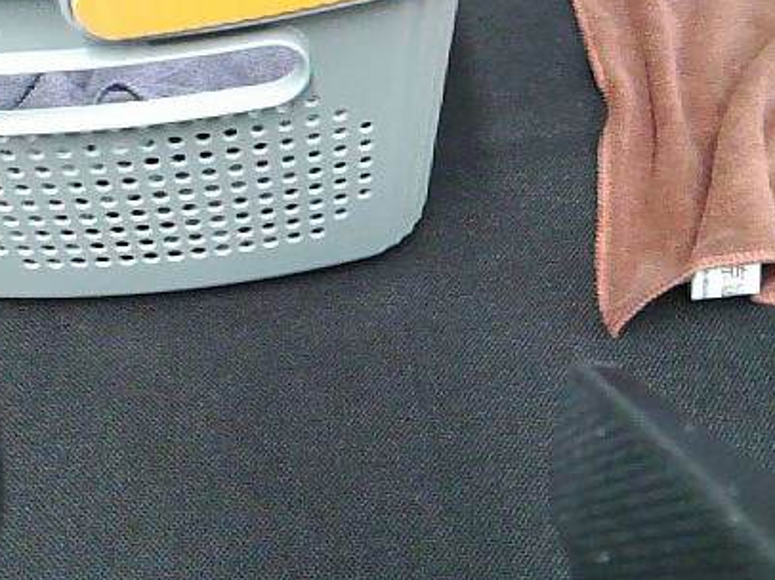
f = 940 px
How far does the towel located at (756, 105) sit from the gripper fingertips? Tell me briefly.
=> About 41.1 centimetres straight-line.
